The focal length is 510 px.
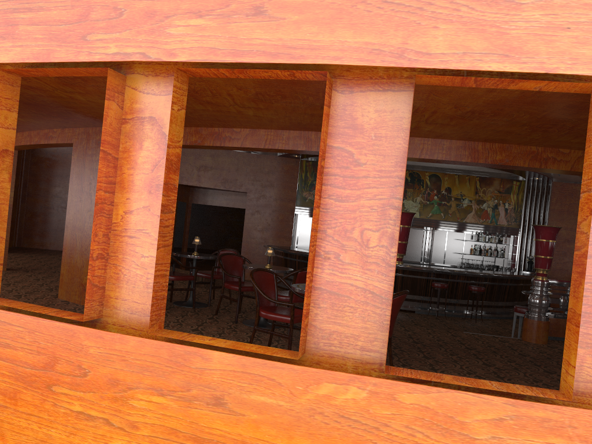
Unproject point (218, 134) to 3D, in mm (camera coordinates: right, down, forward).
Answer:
(-844, -1029, 5606)

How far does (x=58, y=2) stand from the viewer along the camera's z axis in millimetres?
2944

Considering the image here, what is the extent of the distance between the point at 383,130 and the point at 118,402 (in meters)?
2.00

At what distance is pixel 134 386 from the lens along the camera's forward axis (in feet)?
8.91

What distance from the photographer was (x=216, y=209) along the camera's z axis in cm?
2691

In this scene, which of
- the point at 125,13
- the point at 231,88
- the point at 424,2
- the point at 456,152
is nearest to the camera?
the point at 424,2

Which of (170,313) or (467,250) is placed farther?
(467,250)

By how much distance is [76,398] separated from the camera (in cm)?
282

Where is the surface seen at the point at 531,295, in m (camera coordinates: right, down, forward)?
(3.29, 0.92, 7.17)

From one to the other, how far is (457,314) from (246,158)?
6960 mm

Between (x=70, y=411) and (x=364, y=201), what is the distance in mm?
1984

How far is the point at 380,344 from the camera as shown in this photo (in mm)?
2619

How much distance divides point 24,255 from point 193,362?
1017 centimetres

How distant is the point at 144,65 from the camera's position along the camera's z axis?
300 centimetres

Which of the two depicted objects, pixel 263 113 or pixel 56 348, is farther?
pixel 263 113

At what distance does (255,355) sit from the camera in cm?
277

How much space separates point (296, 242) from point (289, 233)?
1.40ft

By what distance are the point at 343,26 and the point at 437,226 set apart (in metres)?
12.5

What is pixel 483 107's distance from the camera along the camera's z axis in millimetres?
3649

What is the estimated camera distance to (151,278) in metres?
2.95

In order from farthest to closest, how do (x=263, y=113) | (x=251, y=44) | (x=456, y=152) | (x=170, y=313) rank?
(x=170, y=313) > (x=456, y=152) > (x=263, y=113) > (x=251, y=44)

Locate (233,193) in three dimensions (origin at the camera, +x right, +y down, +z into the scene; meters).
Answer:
(-1.81, -1.02, 14.93)

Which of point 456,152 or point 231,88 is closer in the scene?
point 231,88
